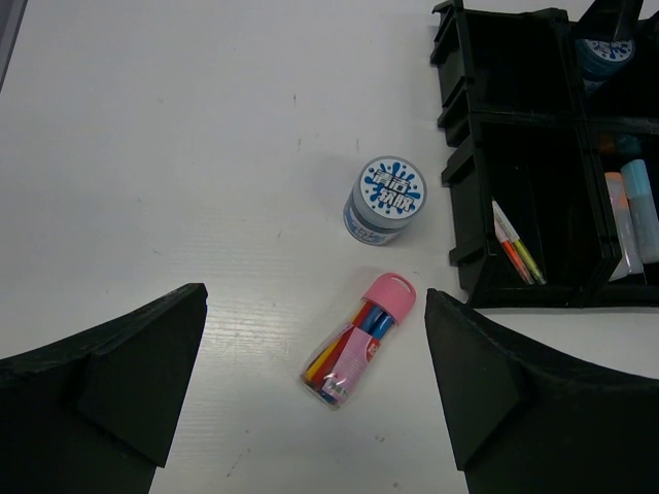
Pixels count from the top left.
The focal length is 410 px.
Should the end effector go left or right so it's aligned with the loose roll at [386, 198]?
Right
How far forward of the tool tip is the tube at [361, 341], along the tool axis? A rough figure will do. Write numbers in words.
Seventy-seven millimetres
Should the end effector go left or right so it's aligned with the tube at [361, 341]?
Right
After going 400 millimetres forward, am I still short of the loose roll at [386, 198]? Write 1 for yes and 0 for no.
0
